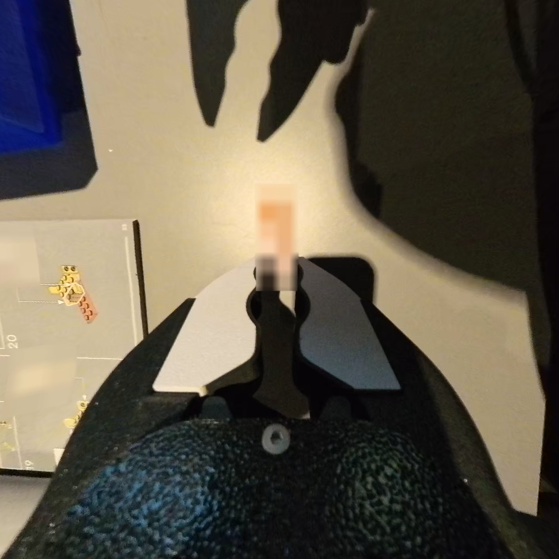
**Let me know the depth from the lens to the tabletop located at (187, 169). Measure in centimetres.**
14.3 centimetres

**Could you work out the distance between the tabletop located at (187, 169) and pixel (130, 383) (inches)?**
4.9 inches

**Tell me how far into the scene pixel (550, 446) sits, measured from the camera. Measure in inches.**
5.9 inches

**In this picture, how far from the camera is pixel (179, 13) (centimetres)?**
13.2 centimetres

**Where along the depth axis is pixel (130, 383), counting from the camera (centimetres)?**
6.3 centimetres

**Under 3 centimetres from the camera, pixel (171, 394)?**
No

